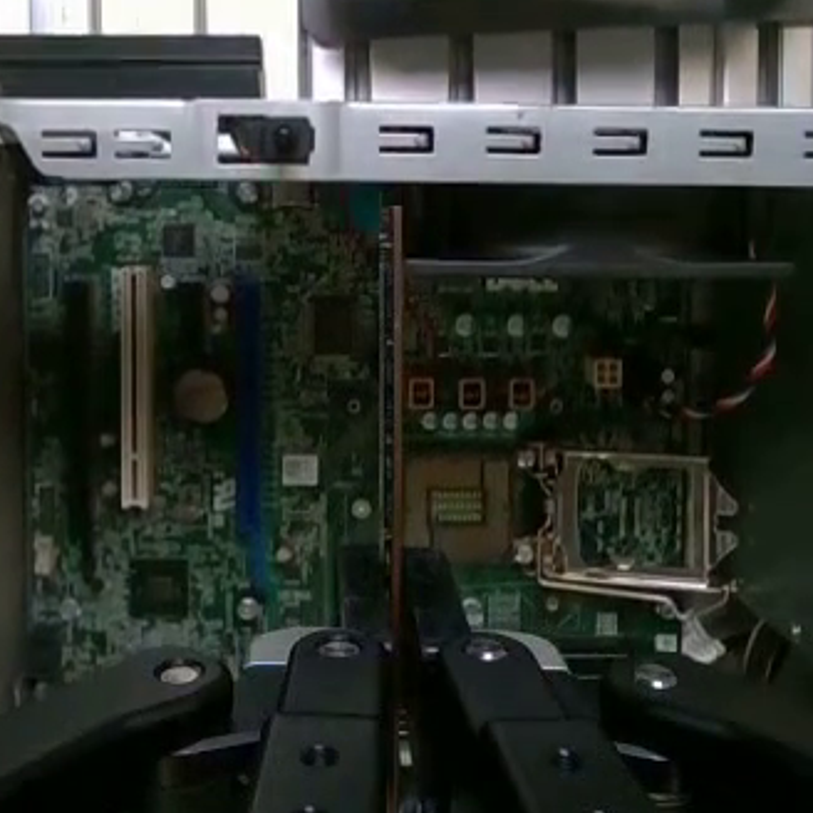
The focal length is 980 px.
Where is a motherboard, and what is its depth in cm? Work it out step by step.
Location: (224, 420)
Edge pixels: (29, 432), (700, 428)
Apparent size = √((700 − 29)² + (432 − 428)²) = 671 px
Real size ≈ 24.8 cm
Depth = focal length × real size ÷ apparent size = 980 × 24.8 ÷ 671 = 36.2 cm
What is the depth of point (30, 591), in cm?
36.3
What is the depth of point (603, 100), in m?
0.37
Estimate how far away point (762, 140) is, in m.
0.20
